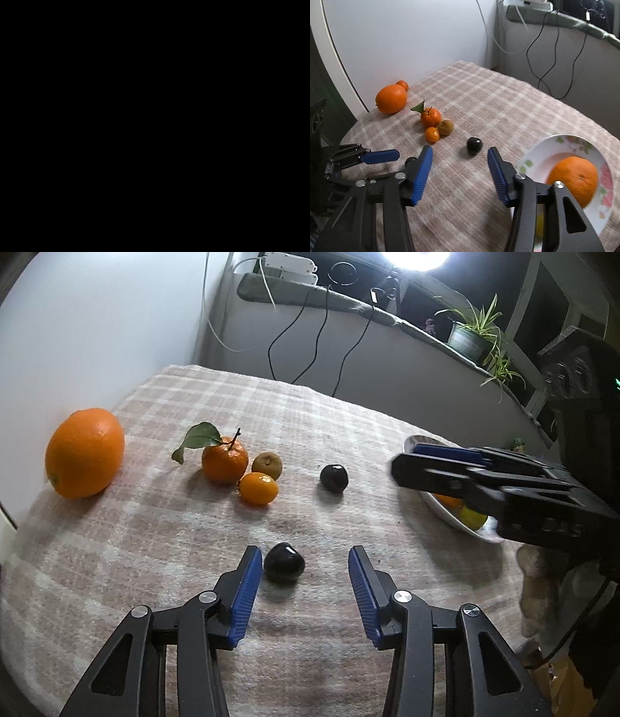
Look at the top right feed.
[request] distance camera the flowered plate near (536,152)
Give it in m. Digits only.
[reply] 0.167
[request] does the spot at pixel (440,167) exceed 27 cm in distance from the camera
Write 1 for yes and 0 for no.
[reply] 0
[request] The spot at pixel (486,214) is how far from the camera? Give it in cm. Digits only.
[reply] 14.7
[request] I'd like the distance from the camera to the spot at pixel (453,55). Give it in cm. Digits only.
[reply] 44.4
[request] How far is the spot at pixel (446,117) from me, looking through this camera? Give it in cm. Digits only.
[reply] 26.8
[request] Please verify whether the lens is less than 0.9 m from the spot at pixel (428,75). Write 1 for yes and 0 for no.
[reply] 1
